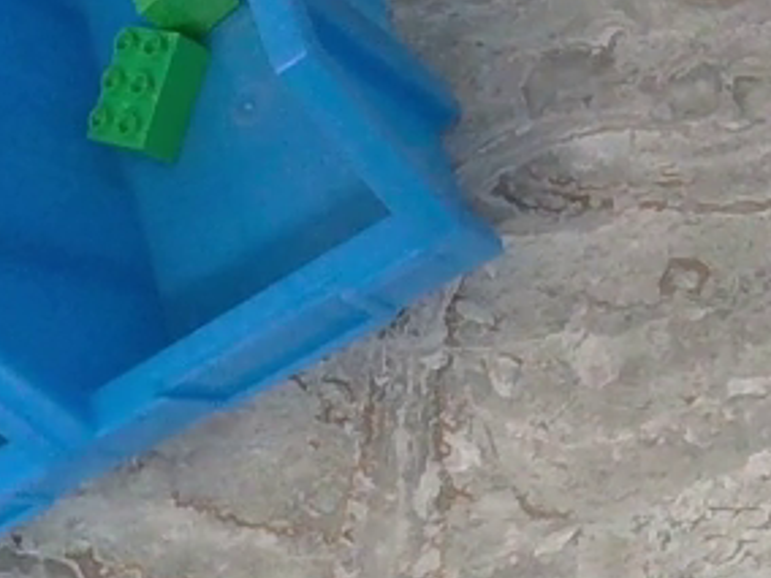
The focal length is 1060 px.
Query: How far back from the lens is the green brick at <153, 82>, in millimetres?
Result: It's roughly 407 mm from the lens.
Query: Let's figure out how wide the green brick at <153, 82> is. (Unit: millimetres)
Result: The green brick at <153, 82>: about 37 mm.
